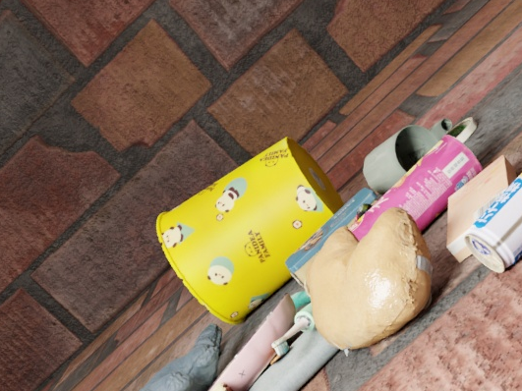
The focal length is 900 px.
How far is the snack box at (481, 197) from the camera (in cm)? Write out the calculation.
Edges: (504, 155), (450, 252)
Real span ~ 12.3 cm
Apparent span = sqrt((504 - 450)**2 + (252 - 155)**2) = 111 px
Distance = focal length * real span / apparent span = 900 * 12.3 / 111 = 99.7 cm
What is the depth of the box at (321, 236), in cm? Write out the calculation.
Edges: (367, 187), (292, 277)
Real span ~ 17.2 cm
Apparent span = sqrt((367 - 292)**2 + (277 - 187)**2) = 117 px
Distance = focal length * real span / apparent span = 900 * 17.2 / 117 = 132.3 cm
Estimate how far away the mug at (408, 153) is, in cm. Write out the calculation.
Edges: (371, 189), (446, 119)
Real span ~ 15.8 cm
Apparent span = sqrt((446 - 371)**2 + (189 - 119)**2) = 103 px
Distance = focal length * real span / apparent span = 900 * 15.8 / 103 = 138.1 cm
